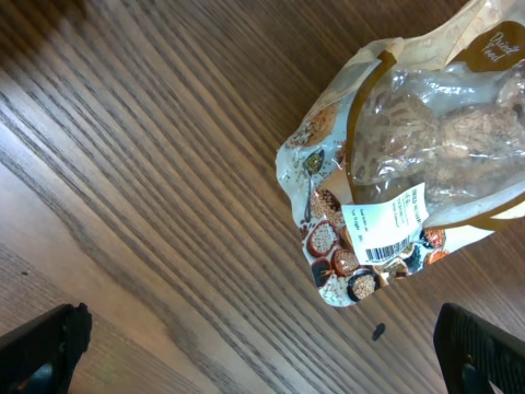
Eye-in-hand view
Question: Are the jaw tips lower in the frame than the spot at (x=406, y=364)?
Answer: No.

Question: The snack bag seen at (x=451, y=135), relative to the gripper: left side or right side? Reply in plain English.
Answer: With the gripper as reference, the snack bag sits to the right.

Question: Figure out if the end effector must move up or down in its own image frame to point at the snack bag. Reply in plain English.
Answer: To face the snack bag head-on, the arm should shift in its camera frame up.

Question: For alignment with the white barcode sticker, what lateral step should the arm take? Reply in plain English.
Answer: With respect to the gripper tips, the lateral displacement of the white barcode sticker is 0.058 metres right.

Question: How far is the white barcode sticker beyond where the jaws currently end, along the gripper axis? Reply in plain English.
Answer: Along the gripper's pointing direction, the white barcode sticker lies ahead of the fingertips by 0.073 metres.

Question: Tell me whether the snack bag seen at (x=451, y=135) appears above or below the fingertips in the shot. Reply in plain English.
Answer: The snack bag seen at (x=451, y=135) appears above the fingertips in the shot.

